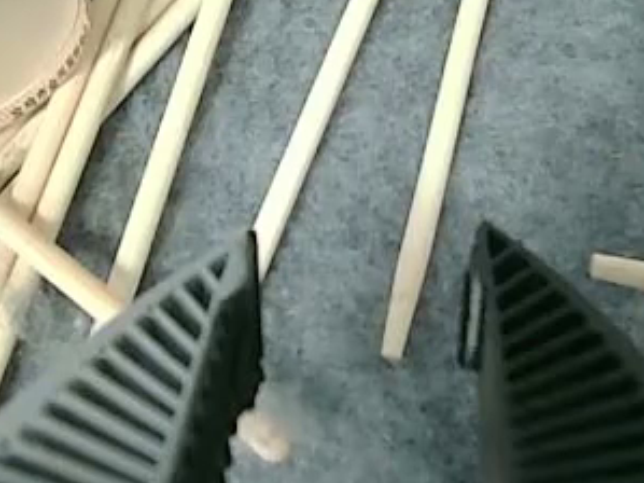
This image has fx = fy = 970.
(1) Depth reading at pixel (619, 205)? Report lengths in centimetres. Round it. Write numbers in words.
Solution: eighteen centimetres
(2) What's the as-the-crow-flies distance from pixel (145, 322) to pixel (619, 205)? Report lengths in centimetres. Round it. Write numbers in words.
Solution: ten centimetres
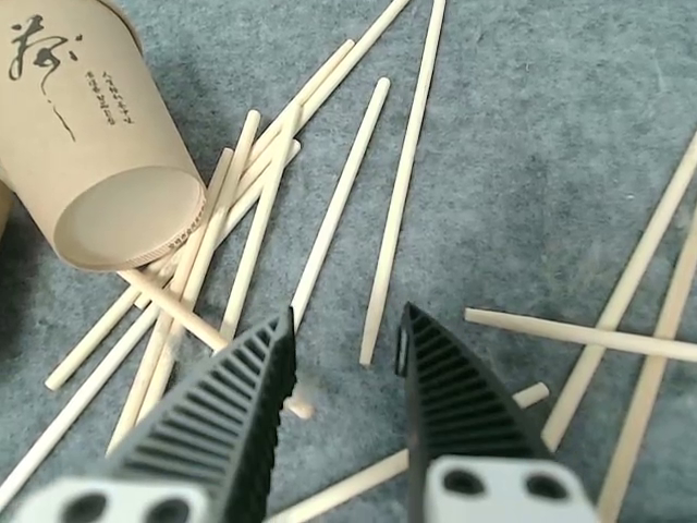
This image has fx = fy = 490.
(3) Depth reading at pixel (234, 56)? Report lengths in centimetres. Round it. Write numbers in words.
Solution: twenty-four centimetres
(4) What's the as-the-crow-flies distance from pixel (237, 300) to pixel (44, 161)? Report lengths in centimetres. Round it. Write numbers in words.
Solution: eight centimetres
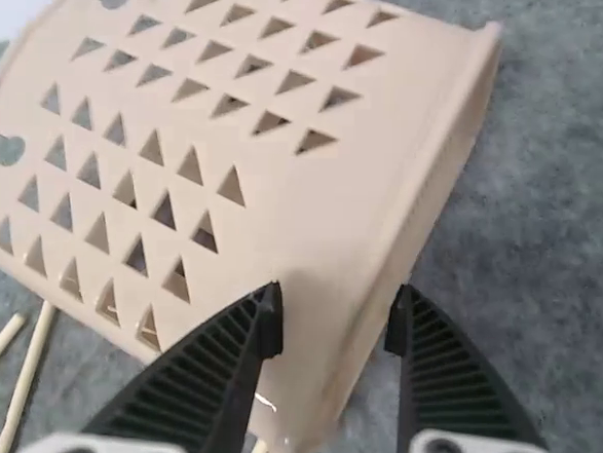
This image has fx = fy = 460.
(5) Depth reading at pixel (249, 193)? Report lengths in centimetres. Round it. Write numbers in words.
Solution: fifteen centimetres
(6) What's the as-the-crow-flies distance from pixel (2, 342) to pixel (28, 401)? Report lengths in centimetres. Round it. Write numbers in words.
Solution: three centimetres
